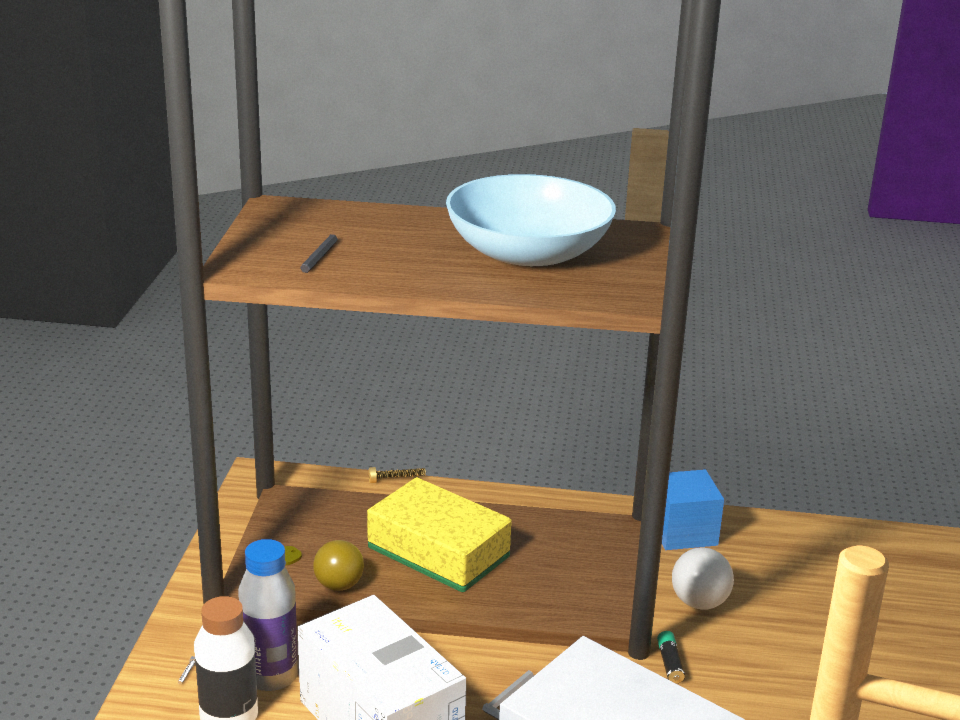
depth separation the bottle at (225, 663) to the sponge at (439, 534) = 0.18 m
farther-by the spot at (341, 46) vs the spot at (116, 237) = 0.87 m
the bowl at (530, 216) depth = 1.17 m
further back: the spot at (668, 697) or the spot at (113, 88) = the spot at (113, 88)
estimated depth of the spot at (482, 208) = 1.16 m
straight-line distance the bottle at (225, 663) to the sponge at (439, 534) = 0.24 m
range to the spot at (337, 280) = 1.08 m
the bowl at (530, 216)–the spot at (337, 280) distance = 0.19 m
